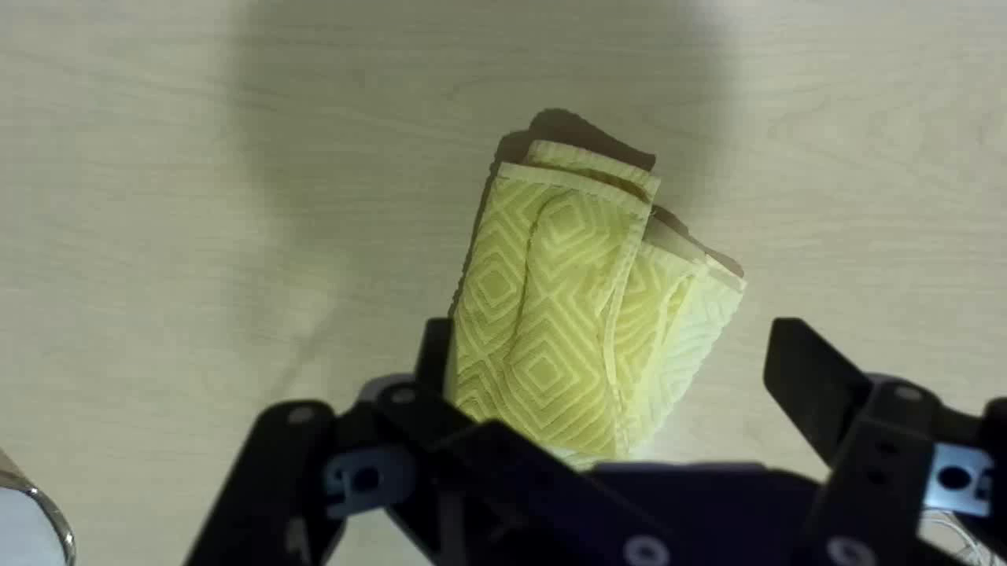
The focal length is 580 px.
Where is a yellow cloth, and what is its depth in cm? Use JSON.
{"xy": [595, 307], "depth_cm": 41.8}
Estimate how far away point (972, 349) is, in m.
0.457
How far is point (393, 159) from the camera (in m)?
0.438
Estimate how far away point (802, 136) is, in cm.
42.3
